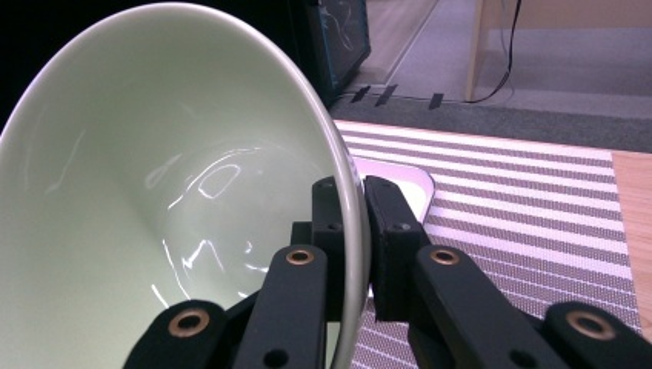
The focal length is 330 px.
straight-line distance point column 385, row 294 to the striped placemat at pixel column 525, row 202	11.3 in
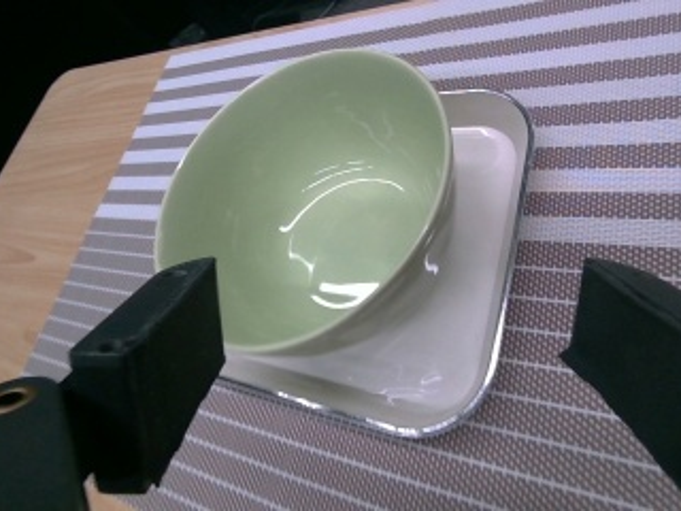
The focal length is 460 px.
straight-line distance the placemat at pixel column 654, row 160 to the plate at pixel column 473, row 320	3.8 in
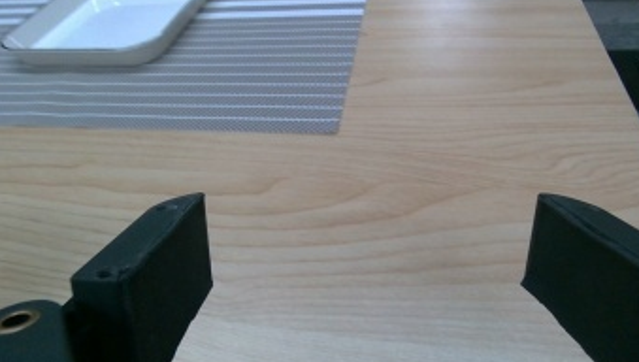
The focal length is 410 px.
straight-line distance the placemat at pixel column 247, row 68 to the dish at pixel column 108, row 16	7.6 in
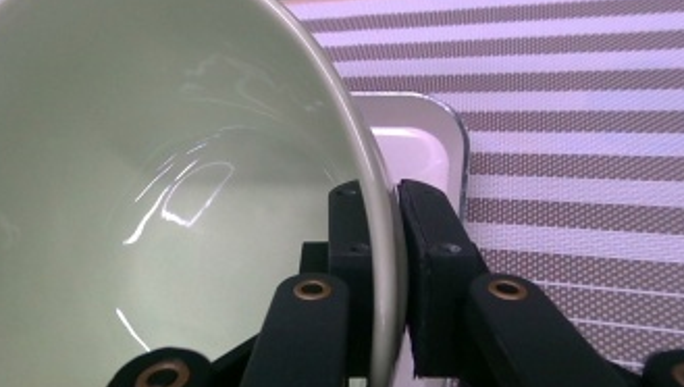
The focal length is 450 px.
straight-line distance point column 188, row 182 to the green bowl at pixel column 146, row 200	0.7 in
